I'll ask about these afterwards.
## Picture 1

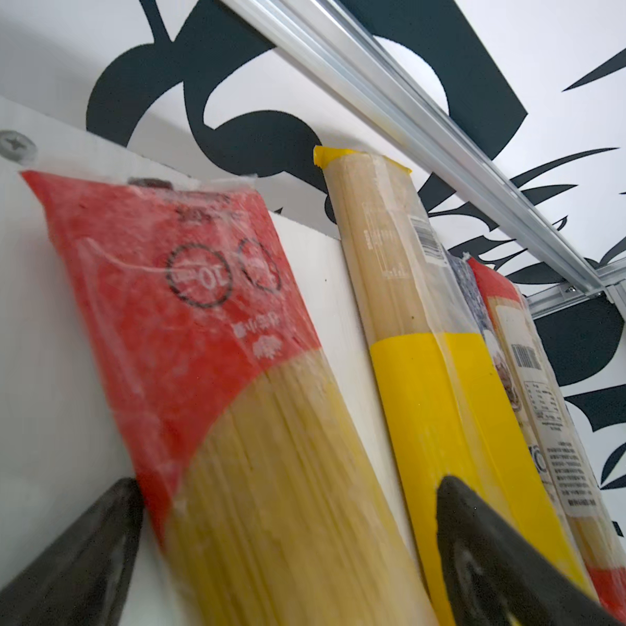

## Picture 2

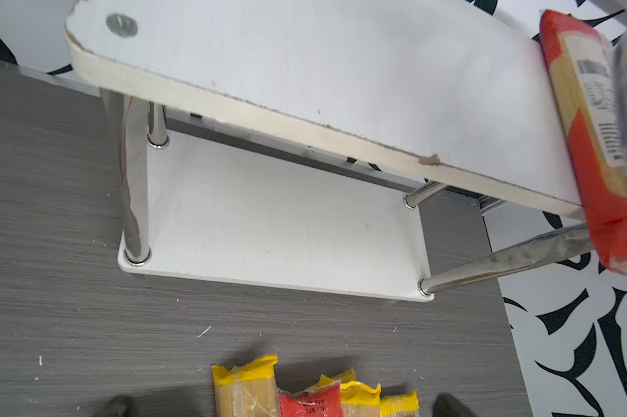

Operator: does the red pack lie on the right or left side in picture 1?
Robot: left
